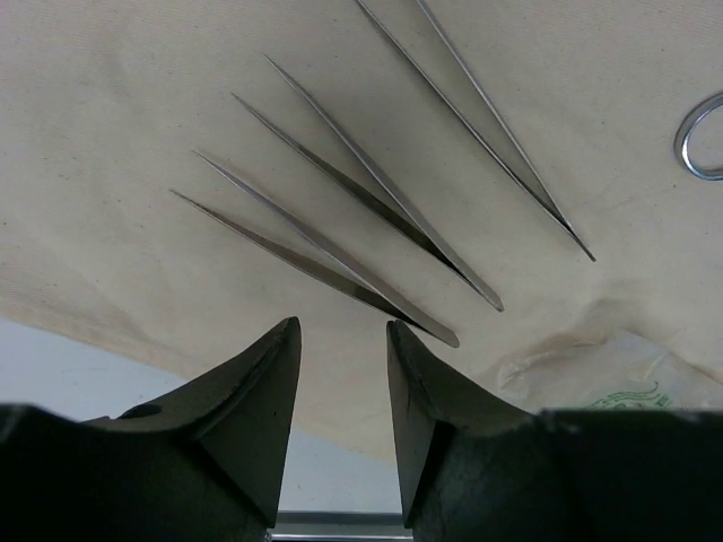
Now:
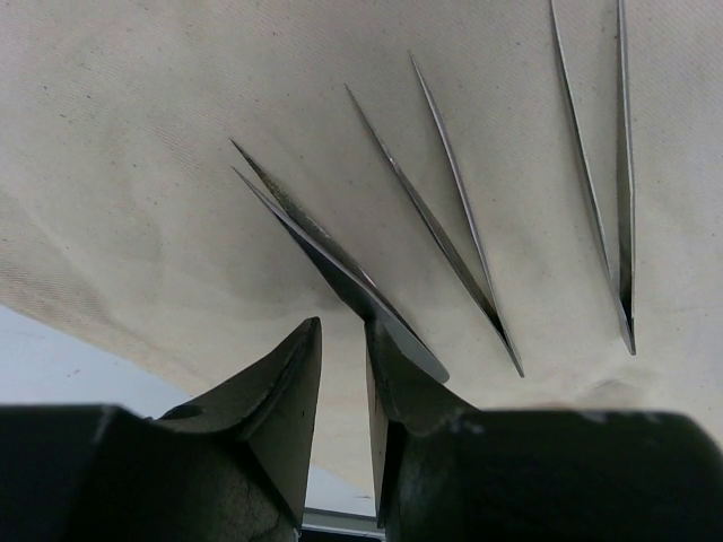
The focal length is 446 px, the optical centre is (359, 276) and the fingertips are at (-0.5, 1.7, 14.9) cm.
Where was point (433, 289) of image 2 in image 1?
[380, 243]
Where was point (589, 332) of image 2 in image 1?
[545, 251]
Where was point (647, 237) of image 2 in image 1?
[543, 143]
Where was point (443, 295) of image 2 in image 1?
[391, 247]
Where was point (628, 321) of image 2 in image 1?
[571, 233]
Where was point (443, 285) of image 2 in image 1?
[385, 237]
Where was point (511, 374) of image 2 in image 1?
[494, 314]
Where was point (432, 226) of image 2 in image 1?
[347, 187]
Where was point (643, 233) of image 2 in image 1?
[536, 140]
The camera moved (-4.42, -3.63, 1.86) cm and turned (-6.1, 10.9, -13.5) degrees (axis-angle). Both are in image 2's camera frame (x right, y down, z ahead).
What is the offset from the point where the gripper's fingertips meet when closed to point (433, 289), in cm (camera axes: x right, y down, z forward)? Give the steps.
In image 1: (380, 243)
Lens distortion: small
Corrected for the turn = (380, 243) rotated by (6.1, -10.9, 13.5) degrees = (308, 190)
Disparity in x = 308 - 433 = -125 px
Pixels from centre = 308 - 359 = -51 px
Depth = (focal length × move right - pixels from centre × move ahead) / disparity = (446 × (-4.42) - (-51) × 1.86) / (-125) = (-1971.32 - (-94.86)) / (-125) = -1876.46 / (-125) = 15.0 cm
Right of the camera = (x - centre x) × depth / focal length = (433 - 359) × 15.0 / 446 = 2.5 cm
Down from the camera = (y - centre y) × depth / focal length = (289 - 276) × 15.0 / 446 = 0.4 cm
From the fingertips = (right, down, depth) - fingertips = (2.5, 0.4, 15.0) - (-0.5, 1.7, 14.9) = (3.0, -1.3, 0.1) cm
Between the fingers? maybe
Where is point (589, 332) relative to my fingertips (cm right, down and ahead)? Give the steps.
In image 1: (545, 251)
Lens distortion: small
Corrected for the turn = (545, 251) rotated by (6.1, -10.9, 13.5) degrees = (459, 239)
Disparity in x = 459 - 589 = -130 px
Pixels from centre = 459 - 359 = 100 px
Depth = (focal length × move right - pixels from centre × move ahead) / disparity = (446 × (-4.42) - 100 × 1.86) / (-130) = (-1971.32 - 186) / (-130) = -2157.32 / (-130) = 16.6 cm
Right of the camera = (x - centre x) × depth / focal length = (589 - 359) × 16.6 / 446 = 8.6 cm
Down from the camera = (y - centre y) × depth / focal length = (332 - 276) × 16.6 / 446 = 2.1 cm
From the fingertips = (right, down, depth) - fingertips = (8.6, 2.1, 16.6) - (-0.5, 1.7, 14.9) = (9.1, 0.4, 1.7) cm
Between the fingers? no
